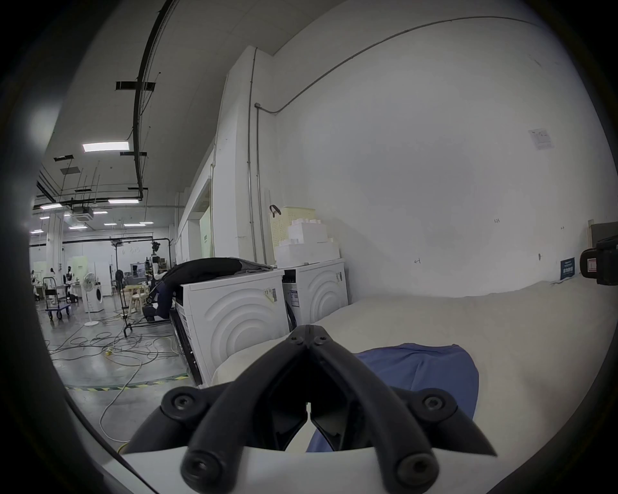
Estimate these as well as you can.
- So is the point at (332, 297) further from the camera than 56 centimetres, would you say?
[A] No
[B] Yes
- [B]
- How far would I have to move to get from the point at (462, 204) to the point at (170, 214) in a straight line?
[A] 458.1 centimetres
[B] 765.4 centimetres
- [B]
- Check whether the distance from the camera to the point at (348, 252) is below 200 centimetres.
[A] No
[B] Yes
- [B]
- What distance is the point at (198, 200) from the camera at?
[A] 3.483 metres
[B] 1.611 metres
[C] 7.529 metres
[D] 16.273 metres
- [A]
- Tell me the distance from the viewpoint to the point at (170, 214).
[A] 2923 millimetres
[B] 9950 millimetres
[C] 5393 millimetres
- [C]
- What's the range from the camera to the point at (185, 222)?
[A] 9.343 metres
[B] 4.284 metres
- [B]
